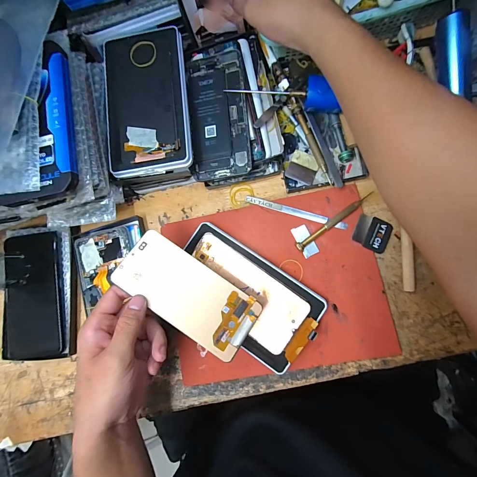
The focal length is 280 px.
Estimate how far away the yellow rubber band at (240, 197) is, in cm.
37.1
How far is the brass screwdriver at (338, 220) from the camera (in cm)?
34.0
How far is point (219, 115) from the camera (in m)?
0.352
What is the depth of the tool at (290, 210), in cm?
35.5
